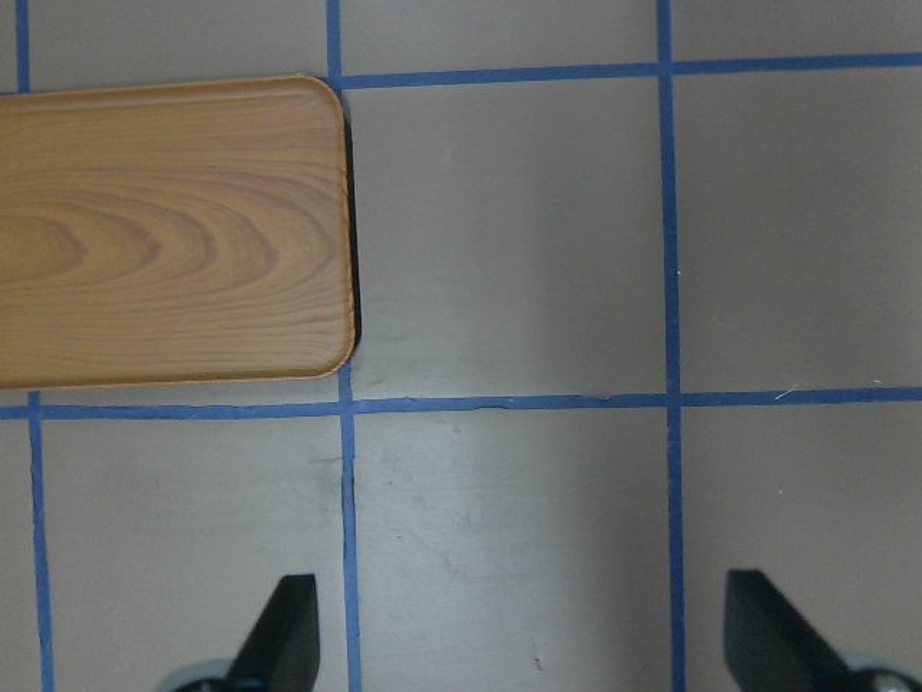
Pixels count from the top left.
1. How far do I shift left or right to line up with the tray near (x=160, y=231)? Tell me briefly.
24.1 cm left, roughly.
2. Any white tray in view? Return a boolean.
False
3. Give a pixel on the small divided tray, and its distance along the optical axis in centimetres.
This image doesn't seem to have a small divided tray in it.
